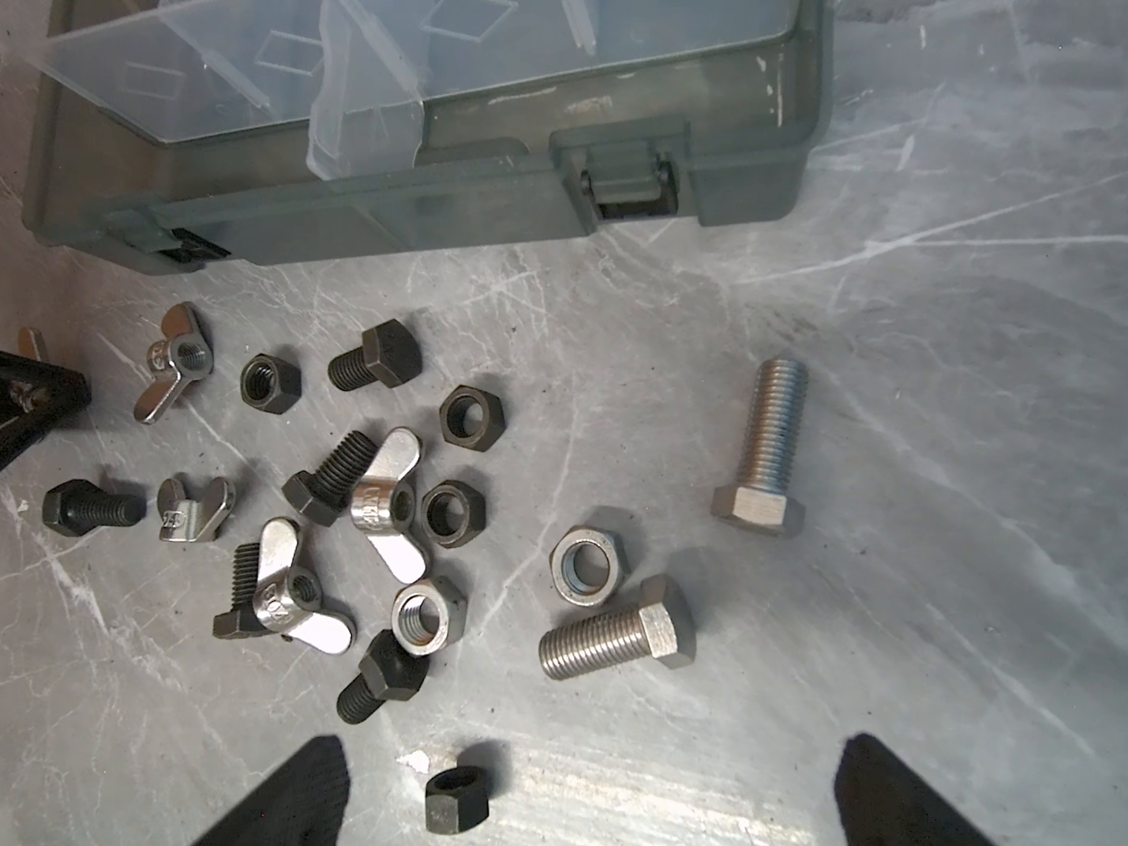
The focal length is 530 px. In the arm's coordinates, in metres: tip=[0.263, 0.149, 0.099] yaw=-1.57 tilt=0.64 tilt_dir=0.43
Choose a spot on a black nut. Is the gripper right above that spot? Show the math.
Black nut: at (456, 796)
Spot straight below the gripper: (652, 662)
Error right in the image ≈ -0.065 m
Error up in the image ≈ -0.043 m
Image right, in the arm's axes = (cos(yaw), sin(yaw)) = (cos(-1.57), sin(-1.57)) = (0.001, -1.000)
Image up, in the arm's axes = (-sin(yaw), cos(yaw)) = (1.000, 0.001)
Move = error right · image right + error up · image up = -0.065 · (0.001, -1.000) + (-0.043) · (1.000, 0.001) = (-0.043, 0.065) m
Target = tip + move = (0.263, 0.149) + (-0.043, 0.065) = (0.220, 0.214) m
Length of the move = √((-0.043)² + 0.065²) = 0.078 m
Lined up (within 0.02 m)? 0.078 ≥ 0.02, so no
